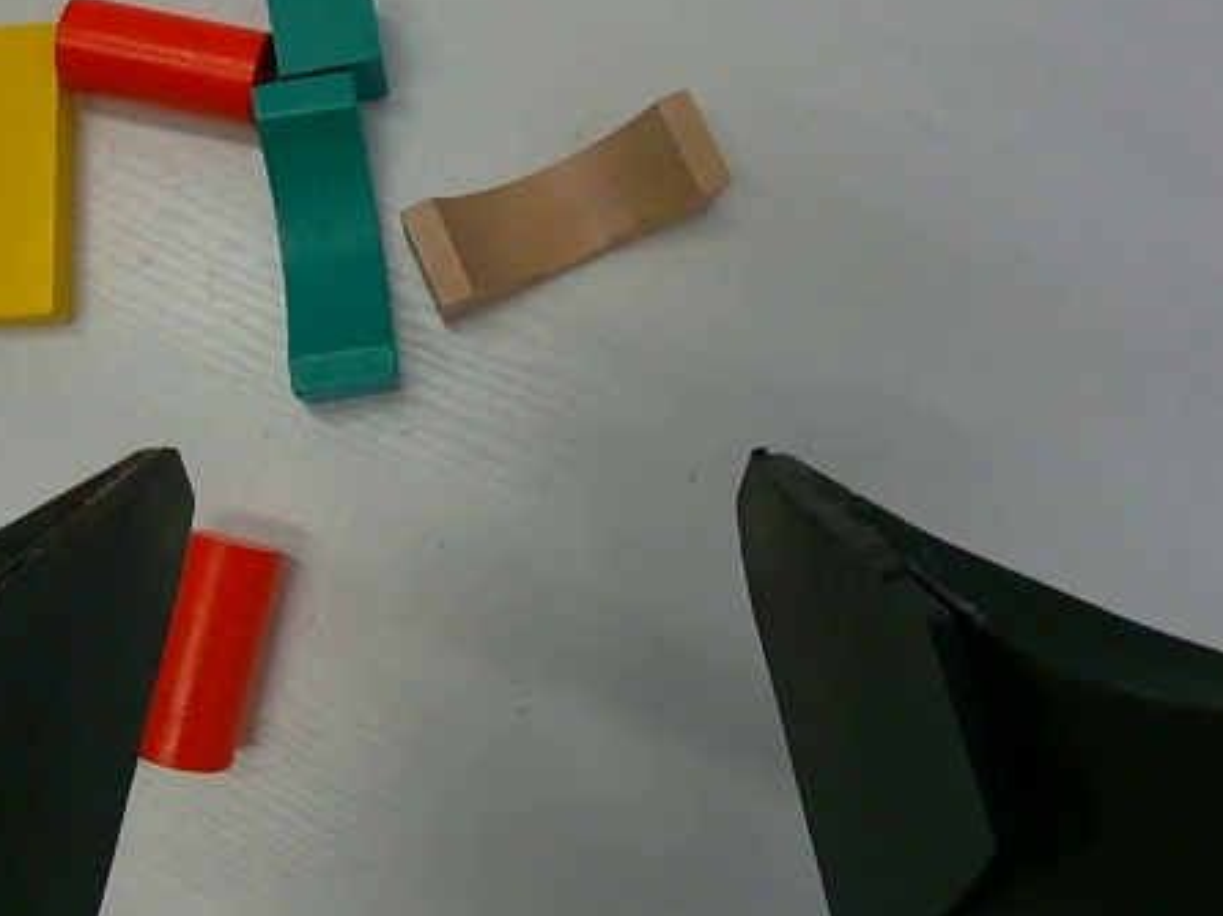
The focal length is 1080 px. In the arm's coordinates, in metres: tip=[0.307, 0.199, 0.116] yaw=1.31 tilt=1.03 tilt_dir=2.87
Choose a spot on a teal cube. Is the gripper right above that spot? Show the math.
Teal cube: pixel (322, 12)
Going straight down, the gripper lands at: (458, 495)
Gap right in the image ≈ -0.032 m
Gap up in the image ≈ 0.113 m
Image right, in the arm's axes = (cos(yaw), sin(yaw)) = (cos(1.31), sin(1.31)) = (0.258, 0.966)
Image up, in the arm's axes = (-sin(yaw), cos(yaw)) = (-0.966, 0.258)
Move = gap right × image right + gap up × image up = -0.032 × (0.258, 0.966) + 0.113 × (-0.966, 0.258) = (-0.117, -0.002) m
Goal = tip + move = (0.307, 0.199) + (-0.117, -0.002) = (0.190, 0.197) m
Distance to move = √((-0.117)² + (-0.002)²) = 0.117 m
Lined up (within 0.02 m)? 0.117 ≥ 0.02, so no
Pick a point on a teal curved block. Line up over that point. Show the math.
Teal curved block: pixel (311, 122)
Going straight down, the gripper lands at: (458, 495)
Gap right in the image ≈ -0.034 m
Gap up in the image ≈ 0.086 m
Image right, in the arm's axes = (cos(yaw), sin(yaw)) = (cos(1.31), sin(1.31)) = (0.258, 0.966)
Image up, in the arm's axes = (-sin(yaw), cos(yaw)) = (-0.966, 0.258)
Move = gap right × image right + gap up × image up = -0.034 × (0.258, 0.966) + 0.086 × (-0.966, 0.258) = (-0.092, -0.011) m
Goal = tip + move = (0.307, 0.199) + (-0.092, -0.011) = (0.215, 0.188) m
Distance to move = √((-0.092)² + (-0.011)²) = 0.093 m
Lined up to begin with (within 0.02 m)? 0.093 ≥ 0.02, so no
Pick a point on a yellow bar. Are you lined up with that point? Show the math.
Yellow bar: pixel (17, 122)
Going straight down, the gripper lands at: (458, 495)
Gap right in the image ≈ -0.109 m
Gap up in the image ≈ 0.090 m
Image right, in the arm's axes = (cos(yaw), sin(yaw)) = (cos(1.31), sin(1.31)) = (0.258, 0.966)
Image up, in the arm's axes = (-sin(yaw), cos(yaw)) = (-0.966, 0.258)
Move = gap right × image right + gap up × image up = -0.109 × (0.258, 0.966) + 0.090 × (-0.966, 0.258) = (-0.115, -0.082) m
Goal = tip + move = (0.307, 0.199) + (-0.115, -0.082) = (0.192, 0.117) m
Distance to move = √((-0.115)² + (-0.082)²) = 0.141 m
Lined up (within 0.02 m)? 0.141 ≥ 0.02, so no
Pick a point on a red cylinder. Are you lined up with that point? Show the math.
Red cylinder: pixel (176, 61)
Going straight down, the gripper lands at: (458, 495)
Gap right in the image ≈ -0.067 m
Gap up in the image ≈ 0.101 m
Image right, in the arm's axes = (cos(yaw), sin(yaw)) = (cos(1.31), sin(1.31)) = (0.258, 0.966)
Image up, in the arm's axes = (-sin(yaw), cos(yaw)) = (-0.966, 0.258)
Move = gap right × image right + gap up × image up = -0.067 × (0.258, 0.966) + 0.101 × (-0.966, 0.258) = (-0.115, -0.039) m
Goal = tip + move = (0.307, 0.199) + (-0.115, -0.039) = (0.192, 0.160) m
Distance to move = √((-0.115)² + (-0.039)²) = 0.121 m
Lined up (within 0.02 m)? 0.121 ≥ 0.02, so no
